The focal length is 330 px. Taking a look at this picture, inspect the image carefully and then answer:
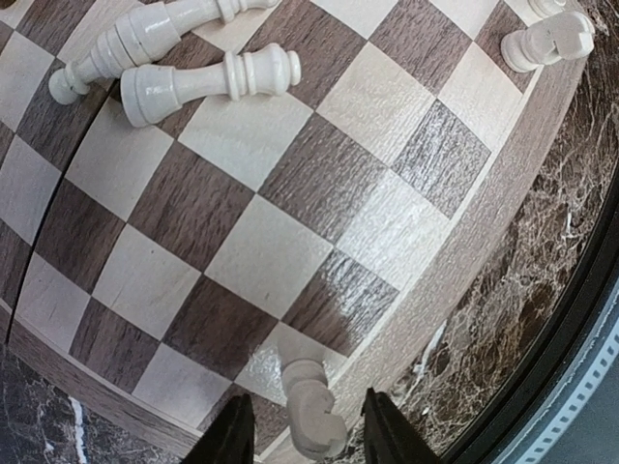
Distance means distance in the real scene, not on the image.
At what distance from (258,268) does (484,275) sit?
10.9 cm

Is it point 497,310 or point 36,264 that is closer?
point 36,264

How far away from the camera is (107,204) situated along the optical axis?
0.094 m

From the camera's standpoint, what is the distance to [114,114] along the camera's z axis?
0.290 feet

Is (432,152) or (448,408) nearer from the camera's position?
(432,152)

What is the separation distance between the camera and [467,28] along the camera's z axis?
95 millimetres

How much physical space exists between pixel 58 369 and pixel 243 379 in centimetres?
7.8

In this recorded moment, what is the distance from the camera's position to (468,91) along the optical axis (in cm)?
10.0

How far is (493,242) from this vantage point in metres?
0.112

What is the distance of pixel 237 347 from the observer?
0.354 feet

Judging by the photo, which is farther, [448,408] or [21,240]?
[448,408]

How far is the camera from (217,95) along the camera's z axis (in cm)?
9.1

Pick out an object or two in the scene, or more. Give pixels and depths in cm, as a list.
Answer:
- cream-white rook (314, 417): 8.6 cm

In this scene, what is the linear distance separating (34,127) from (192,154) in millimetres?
62

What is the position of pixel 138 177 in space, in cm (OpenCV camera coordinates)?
(-5.0, -1.7, 9.3)

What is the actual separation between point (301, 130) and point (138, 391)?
0.111 metres

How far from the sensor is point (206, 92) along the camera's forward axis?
81 mm

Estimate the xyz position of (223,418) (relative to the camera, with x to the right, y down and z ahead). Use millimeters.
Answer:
(-20, 48, 76)
